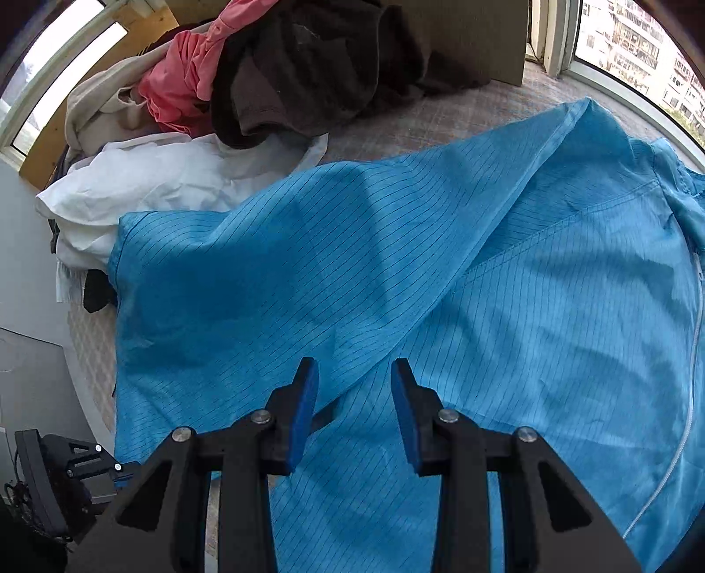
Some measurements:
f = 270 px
Which object, the point at [505, 263] or the point at [420, 440], has more distance to the camera? Answer in JSON. -> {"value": "point at [505, 263]"}
Guess how far the point at [467, 244] is from the lens. Use centimetres. Answer in JSON. -> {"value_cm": 14.1}
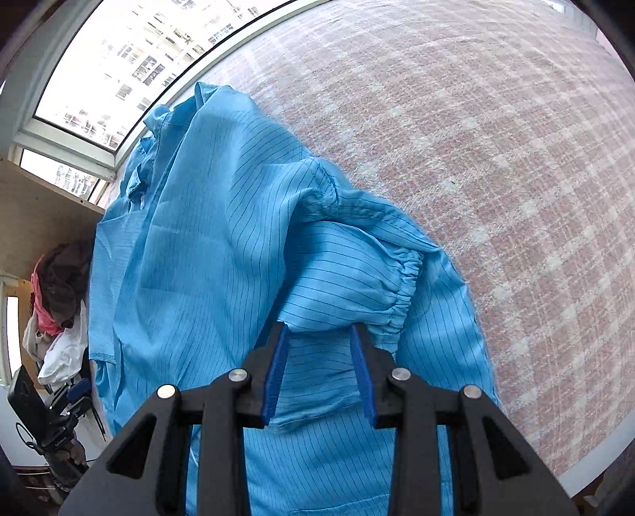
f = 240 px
Which object, the point at [400, 99] or the point at [393, 282], has more distance to the camera? Answer in JSON. -> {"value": "point at [400, 99]"}
Guess how far the point at [468, 357] is from the lens. Use centimetres. Answer in JSON. -> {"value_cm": 10.8}
